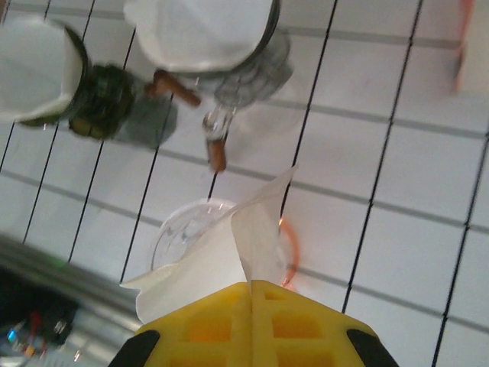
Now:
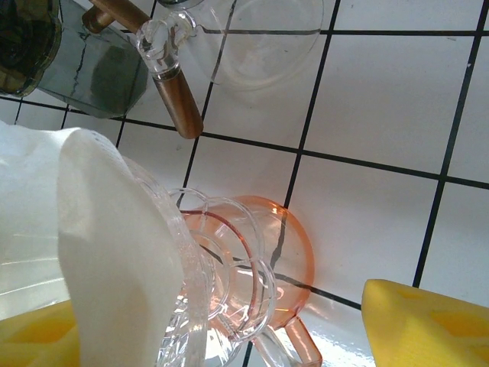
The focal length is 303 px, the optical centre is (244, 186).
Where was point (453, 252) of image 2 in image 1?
[375, 244]
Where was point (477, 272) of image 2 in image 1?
[386, 255]
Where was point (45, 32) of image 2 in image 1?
[124, 102]
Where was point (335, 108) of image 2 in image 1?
[311, 156]
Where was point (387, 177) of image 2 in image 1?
[341, 201]
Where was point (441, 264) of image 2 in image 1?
[369, 251]
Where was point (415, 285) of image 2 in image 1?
[355, 263]
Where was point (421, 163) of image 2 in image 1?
[360, 193]
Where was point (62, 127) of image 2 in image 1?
[99, 152]
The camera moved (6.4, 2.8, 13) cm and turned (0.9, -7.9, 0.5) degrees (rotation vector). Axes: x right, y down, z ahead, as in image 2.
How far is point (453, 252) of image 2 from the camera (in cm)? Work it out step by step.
In image 1: (375, 244)
Lens distortion: small
With the camera's turn undone = (375, 244) rotated by (-0.9, 7.9, -0.5) degrees = (429, 252)
Shift in x = 429 - 453 = -24 px
Pixels from centre = 429 - 244 = 185 px
Depth = (focal length * move right - pixels from centre * move ahead) / shift = (303 * 6.4 - 185 * 13) / (-24) = (1939.2 - 2405) / (-24) = -465.8 / (-24) = 19.4 cm
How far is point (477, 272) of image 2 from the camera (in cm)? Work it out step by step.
In image 1: (386, 255)
Lens distortion: small
With the camera's turn undone = (386, 255) rotated by (-0.9, 7.9, -0.5) degrees = (442, 264)
Shift in x = 442 - 477 = -35 px
Pixels from centre = 442 - 244 = 198 px
Depth = (focal length * move right - pixels from centre * move ahead) / shift = (303 * 6.4 - 198 * 13) / (-35) = (1939.2 - 2574) / (-35) = -634.8 / (-35) = 18.1 cm
